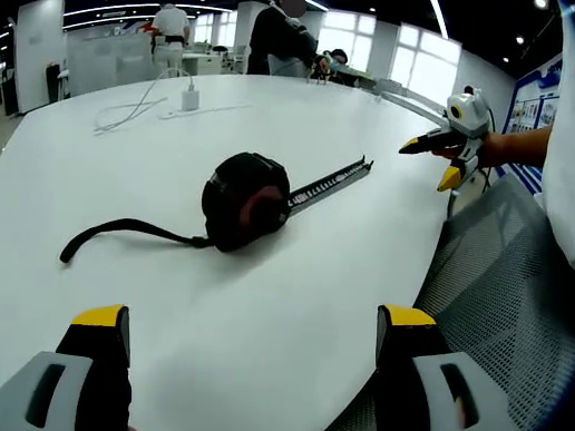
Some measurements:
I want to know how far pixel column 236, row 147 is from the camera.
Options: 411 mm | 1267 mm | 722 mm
411 mm
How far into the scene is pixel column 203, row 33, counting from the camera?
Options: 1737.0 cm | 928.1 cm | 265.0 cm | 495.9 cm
495.9 cm
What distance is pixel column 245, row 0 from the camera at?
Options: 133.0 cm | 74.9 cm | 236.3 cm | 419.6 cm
419.6 cm
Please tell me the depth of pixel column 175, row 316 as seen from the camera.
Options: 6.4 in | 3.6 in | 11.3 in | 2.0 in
6.4 in
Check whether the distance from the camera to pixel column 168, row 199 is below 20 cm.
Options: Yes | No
No
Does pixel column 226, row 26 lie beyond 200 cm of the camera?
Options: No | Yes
Yes
